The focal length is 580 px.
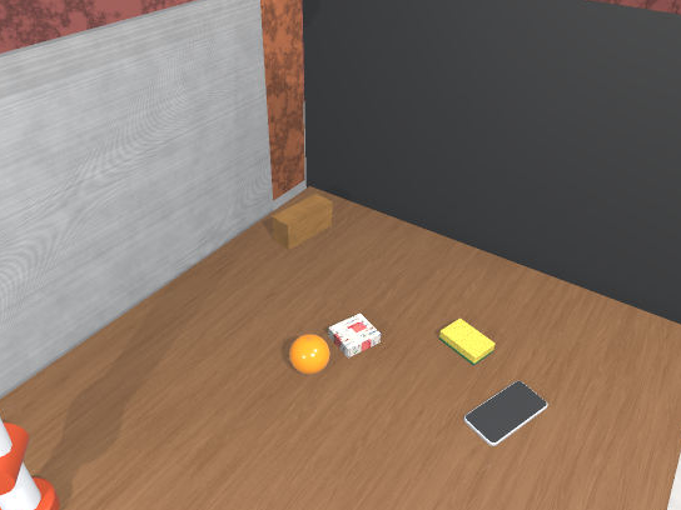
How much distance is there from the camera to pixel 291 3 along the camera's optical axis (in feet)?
8.651

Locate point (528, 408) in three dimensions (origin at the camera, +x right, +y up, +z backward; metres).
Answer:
(0.346, -0.281, -1.044)

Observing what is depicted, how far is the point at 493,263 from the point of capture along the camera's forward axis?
4.607 feet

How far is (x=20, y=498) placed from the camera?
0.818 metres

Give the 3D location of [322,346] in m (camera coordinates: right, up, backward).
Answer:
(-0.033, -0.174, -1.083)

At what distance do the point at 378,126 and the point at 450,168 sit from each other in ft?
0.687

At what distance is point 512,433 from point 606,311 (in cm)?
43.2

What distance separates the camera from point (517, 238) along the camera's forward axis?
1.369 m

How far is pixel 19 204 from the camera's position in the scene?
1128mm

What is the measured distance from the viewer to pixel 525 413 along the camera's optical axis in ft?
3.395

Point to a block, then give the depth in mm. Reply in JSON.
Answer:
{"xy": [302, 221], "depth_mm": 1423}

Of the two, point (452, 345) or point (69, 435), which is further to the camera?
point (452, 345)

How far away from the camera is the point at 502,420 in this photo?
3.350 ft

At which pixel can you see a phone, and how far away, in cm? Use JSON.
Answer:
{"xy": [505, 413], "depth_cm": 103.4}

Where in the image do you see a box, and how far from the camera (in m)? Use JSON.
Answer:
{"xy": [354, 335], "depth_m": 1.161}

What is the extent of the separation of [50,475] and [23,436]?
16.1cm

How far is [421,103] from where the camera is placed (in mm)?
1338

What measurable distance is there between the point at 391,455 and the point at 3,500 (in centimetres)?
58.4

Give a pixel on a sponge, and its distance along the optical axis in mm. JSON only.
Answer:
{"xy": [467, 341], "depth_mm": 1152}
